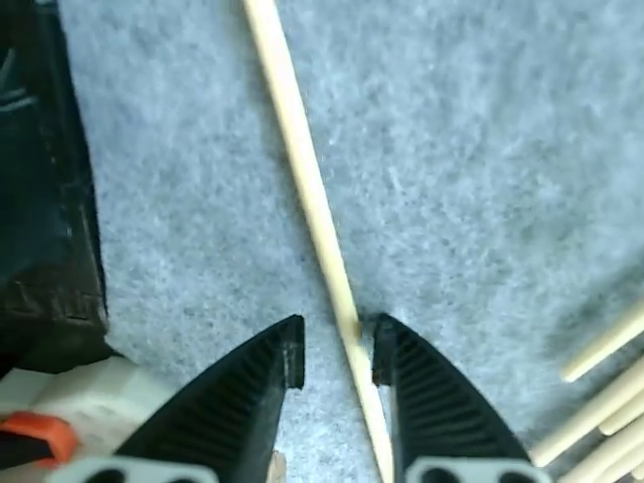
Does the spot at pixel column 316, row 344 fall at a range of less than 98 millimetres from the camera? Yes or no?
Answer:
no
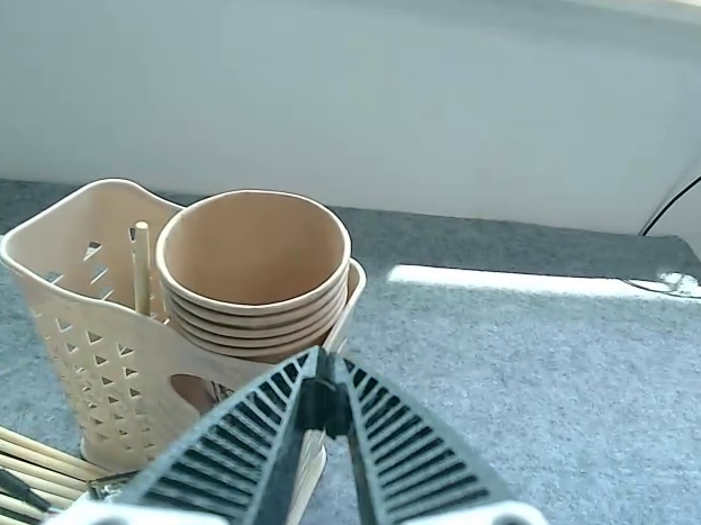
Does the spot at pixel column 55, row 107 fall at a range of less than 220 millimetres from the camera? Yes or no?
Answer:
no
